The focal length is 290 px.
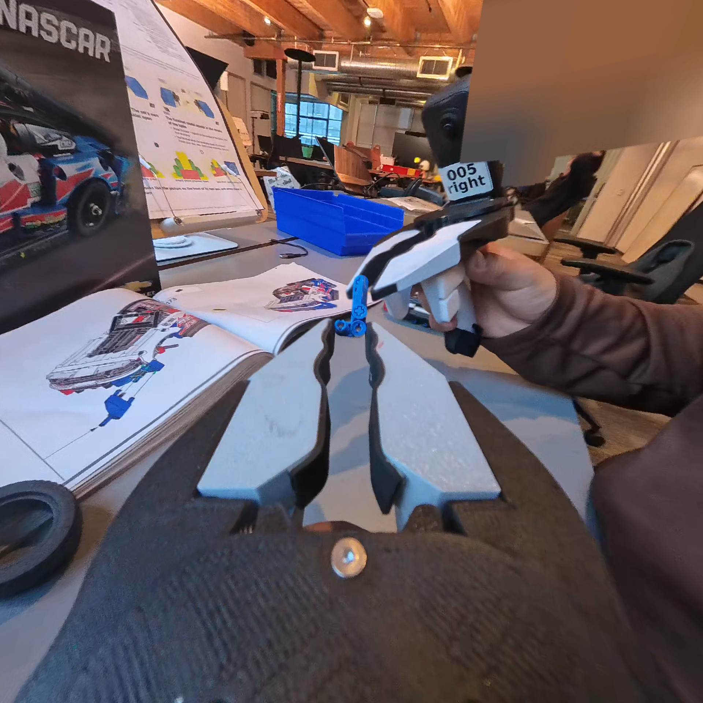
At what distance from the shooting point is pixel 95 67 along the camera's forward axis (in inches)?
10.01

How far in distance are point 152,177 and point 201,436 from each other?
0.503 metres

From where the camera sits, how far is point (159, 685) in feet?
0.124

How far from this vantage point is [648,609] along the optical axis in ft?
0.488

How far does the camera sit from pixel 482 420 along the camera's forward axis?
3.19 inches

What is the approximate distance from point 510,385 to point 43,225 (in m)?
0.479

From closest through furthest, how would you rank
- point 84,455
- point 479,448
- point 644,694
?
point 644,694
point 479,448
point 84,455

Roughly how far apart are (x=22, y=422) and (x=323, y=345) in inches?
8.57

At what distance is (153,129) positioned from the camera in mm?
435

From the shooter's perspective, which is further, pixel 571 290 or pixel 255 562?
pixel 571 290

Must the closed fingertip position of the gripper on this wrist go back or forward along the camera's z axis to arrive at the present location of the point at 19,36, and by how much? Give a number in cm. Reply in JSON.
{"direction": "forward", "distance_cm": 6.3}

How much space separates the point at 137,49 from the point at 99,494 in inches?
24.56

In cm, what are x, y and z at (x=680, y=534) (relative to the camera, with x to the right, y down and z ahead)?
(17.2, 9.6, 15.4)

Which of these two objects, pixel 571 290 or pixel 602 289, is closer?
pixel 571 290

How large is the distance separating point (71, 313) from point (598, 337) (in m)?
0.494

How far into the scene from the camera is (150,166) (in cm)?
42.3

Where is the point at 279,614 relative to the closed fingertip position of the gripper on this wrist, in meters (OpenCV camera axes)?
(-0.010, 0.054, -0.109)

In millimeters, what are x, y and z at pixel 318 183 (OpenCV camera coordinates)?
(-322, -1647, 2894)

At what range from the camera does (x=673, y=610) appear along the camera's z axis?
140mm

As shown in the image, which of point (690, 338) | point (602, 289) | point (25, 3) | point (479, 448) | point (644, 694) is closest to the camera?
point (644, 694)

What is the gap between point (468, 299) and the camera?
0.247 m

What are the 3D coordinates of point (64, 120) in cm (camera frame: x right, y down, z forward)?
(-24.5, -19.7, 25.2)

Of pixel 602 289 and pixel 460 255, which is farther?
pixel 602 289

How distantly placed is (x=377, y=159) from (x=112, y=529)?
4.854 metres

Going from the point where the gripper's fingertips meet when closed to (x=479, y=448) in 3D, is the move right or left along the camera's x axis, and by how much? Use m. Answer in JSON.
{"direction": "right", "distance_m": 0.032}

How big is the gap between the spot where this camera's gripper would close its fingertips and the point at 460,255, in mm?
89

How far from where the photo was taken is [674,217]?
451.8cm
